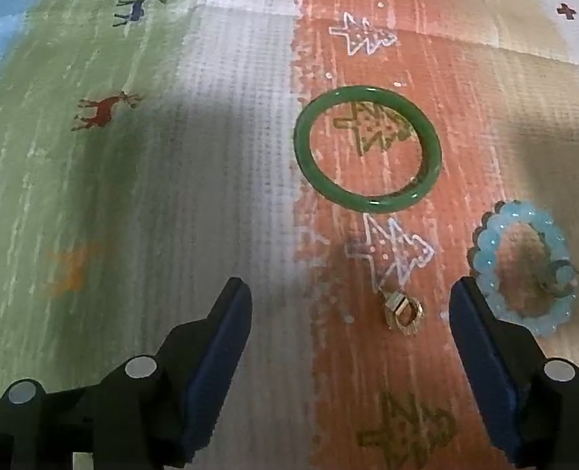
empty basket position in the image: not in this picture
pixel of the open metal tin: open metal tin not visible
distance the striped cloth @ (231, 155) to point (53, 32): 15cm
